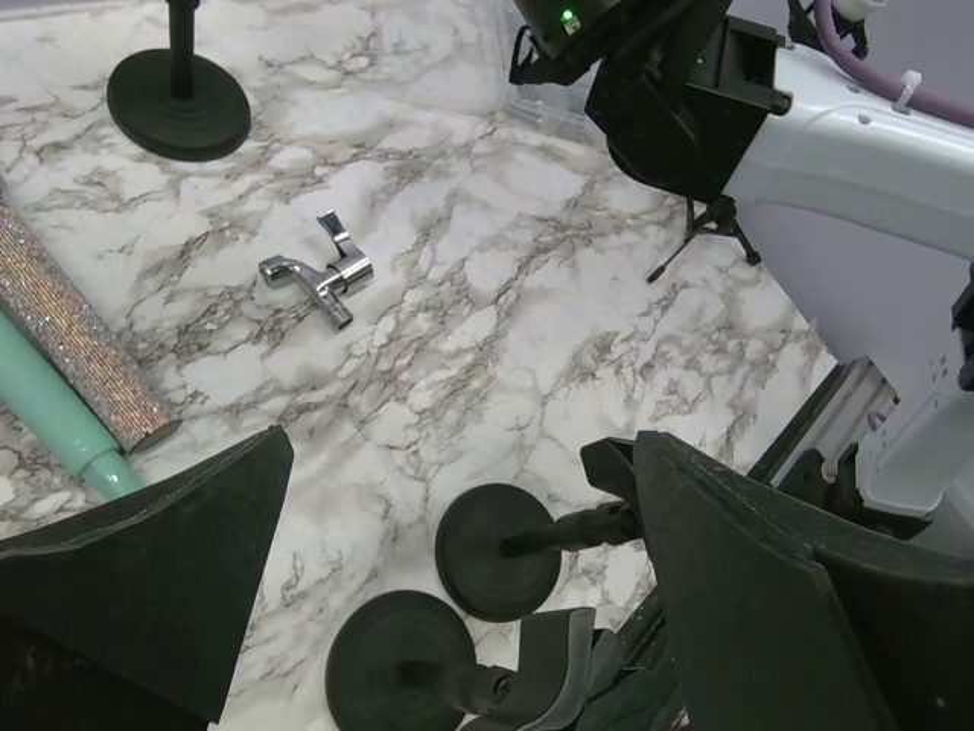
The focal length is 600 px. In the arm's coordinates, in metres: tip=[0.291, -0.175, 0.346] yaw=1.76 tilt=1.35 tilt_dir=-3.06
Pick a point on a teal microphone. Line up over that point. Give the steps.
Teal microphone: at (61, 427)
Where the gripper would land: (292, 585)
Gap right in the image ~ -0.156 m
Gap up in the image ~ 0.084 m
Image right, in the arm's axes = (cos(yaw), sin(yaw)) = (cos(1.76), sin(1.76)) = (-0.188, 0.982)
Image up, in the arm's axes = (-sin(yaw), cos(yaw)) = (-0.982, -0.188)
Move = gap right * image right + gap up * image up = -0.156 * (-0.188, 0.982) + 0.084 * (-0.982, -0.188) = (-0.053, -0.169) m
New position = tip + move = (0.291, -0.175) + (-0.053, -0.169) = (0.238, -0.344) m
Length of the move = sqrt((-0.053)**2 + (-0.169)**2) = 0.177 m
Lined up before moving (within 0.02 m)? 0.177 >= 0.02, so no
